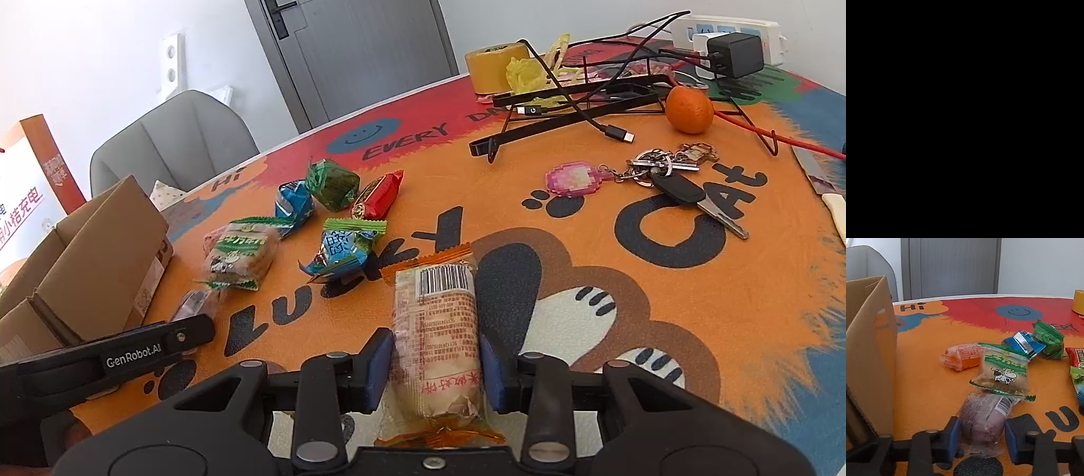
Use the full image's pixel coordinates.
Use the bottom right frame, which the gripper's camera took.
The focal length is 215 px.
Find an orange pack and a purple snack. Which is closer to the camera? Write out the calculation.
Orange pack: at (961, 359), depth ≈ 22.8 cm
Purple snack: at (985, 420), depth ≈ 14.1 cm
Compare the depths: 14.1 < 22.8
Closer to the camera: purple snack
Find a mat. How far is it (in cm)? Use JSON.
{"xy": [927, 387], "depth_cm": 21.4}
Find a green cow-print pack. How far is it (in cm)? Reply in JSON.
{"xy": [1002, 372], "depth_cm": 20.0}
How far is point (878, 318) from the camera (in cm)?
15.6
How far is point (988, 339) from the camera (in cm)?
30.8
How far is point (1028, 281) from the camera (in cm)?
138.9
